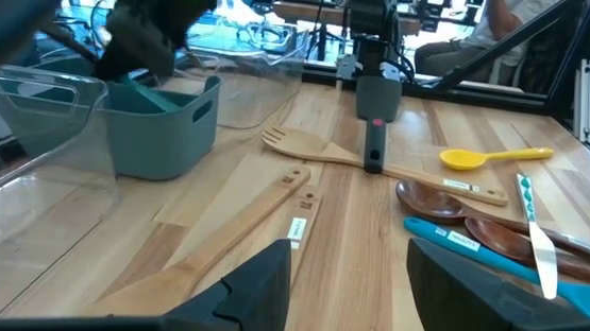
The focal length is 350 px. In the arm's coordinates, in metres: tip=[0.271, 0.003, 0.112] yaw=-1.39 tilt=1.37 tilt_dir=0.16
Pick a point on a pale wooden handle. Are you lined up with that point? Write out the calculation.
Pale wooden handle: at (492, 196)
Where the gripper would land, going straight down: below the picture
Offset right in the picture ≈ 0.197 m
Offset up in the picture ≈ 0.247 m
Picture right, in the arm's axes = (cos(yaw), sin(yaw)) = (cos(-1.39), sin(-1.39)) = (0.180, -0.984)
Picture up, in the arm's axes = (-sin(yaw), cos(yaw)) = (0.984, 0.180)
Move = offset right × picture right + offset up × picture up = 0.197 × (0.180, -0.984) + 0.247 × (0.984, 0.180) = (0.279, -0.149) m
New position = tip + move = (0.271, 0.003) + (0.279, -0.149) = (0.550, -0.146) m
Distance to move = √(0.279² + (-0.149)²) = 0.316 m
Lined up (within 0.02 m)? 0.316 ≥ 0.02, so no
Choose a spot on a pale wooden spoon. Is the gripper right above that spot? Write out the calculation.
Pale wooden spoon: at (293, 142)
Where the gripper would land, going straight down: below the picture
Offset right in the picture ≈ -0.035 m
Offset up in the picture ≈ 0.340 m
Picture right, in the arm's axes = (cos(yaw), sin(yaw)) = (cos(-1.39), sin(-1.39)) = (0.180, -0.984)
Picture up, in the arm's axes = (-sin(yaw), cos(yaw)) = (0.984, 0.180)
Move = offset right × picture right + offset up × picture up = -0.035 × (0.180, -0.984) + 0.340 × (0.984, 0.180) = (0.328, 0.096) m
New position = tip + move = (0.271, 0.003) + (0.328, 0.096) = (0.599, 0.099) m
Distance to move = √(0.328² + 0.096²) = 0.342 m
Lined up (within 0.02 m)? 0.342 ≥ 0.02, so no
